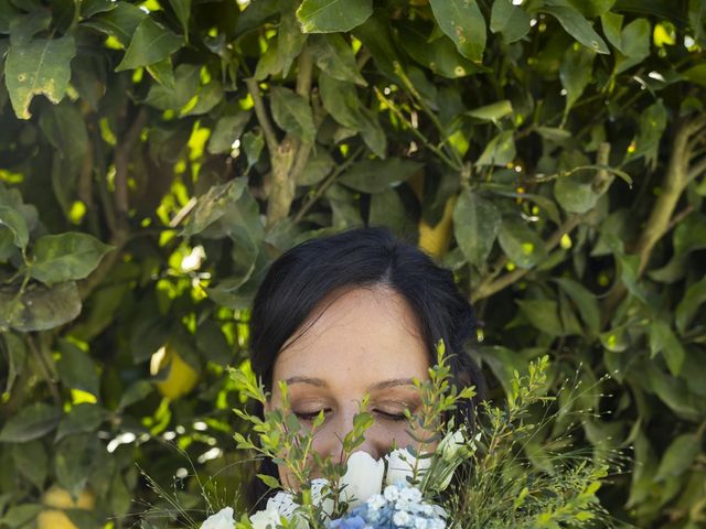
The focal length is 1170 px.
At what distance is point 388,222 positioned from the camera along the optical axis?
4.77 feet

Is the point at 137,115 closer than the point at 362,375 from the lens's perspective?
No

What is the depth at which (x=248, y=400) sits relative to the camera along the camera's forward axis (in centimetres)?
152

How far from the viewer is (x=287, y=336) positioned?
1.20 m

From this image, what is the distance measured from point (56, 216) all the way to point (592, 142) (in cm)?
71

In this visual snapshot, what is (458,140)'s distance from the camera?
1368mm

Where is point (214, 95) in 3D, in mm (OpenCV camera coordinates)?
(-157, -193, 1328)

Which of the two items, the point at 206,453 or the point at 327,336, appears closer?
the point at 327,336

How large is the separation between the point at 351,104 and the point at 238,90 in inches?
5.8

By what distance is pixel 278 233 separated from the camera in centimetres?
136

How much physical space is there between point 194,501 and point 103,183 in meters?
0.43

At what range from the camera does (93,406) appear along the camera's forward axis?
1466mm

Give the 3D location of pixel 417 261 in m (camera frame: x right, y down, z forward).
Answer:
(0.07, 0.00, 1.28)

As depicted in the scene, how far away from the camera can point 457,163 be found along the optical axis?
136cm

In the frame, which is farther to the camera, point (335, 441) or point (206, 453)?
point (206, 453)

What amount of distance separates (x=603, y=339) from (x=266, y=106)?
0.51m

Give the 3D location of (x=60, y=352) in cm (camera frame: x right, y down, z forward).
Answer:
(-38, 11, 150)

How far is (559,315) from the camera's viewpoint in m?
1.50

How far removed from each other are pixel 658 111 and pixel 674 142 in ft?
0.35

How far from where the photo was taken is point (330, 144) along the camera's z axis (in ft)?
4.59

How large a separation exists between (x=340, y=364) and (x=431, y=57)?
36 cm
